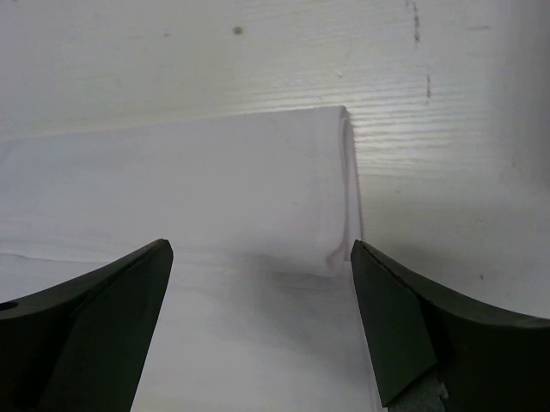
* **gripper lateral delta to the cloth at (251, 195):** 0.010 m to the left
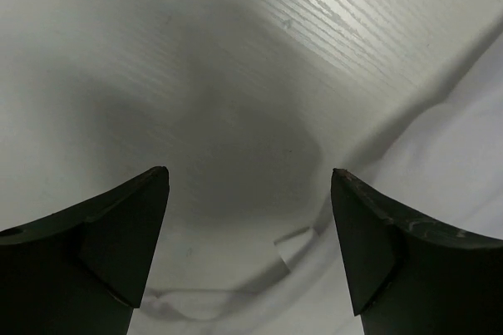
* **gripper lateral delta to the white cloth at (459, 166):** 0.112 m to the right
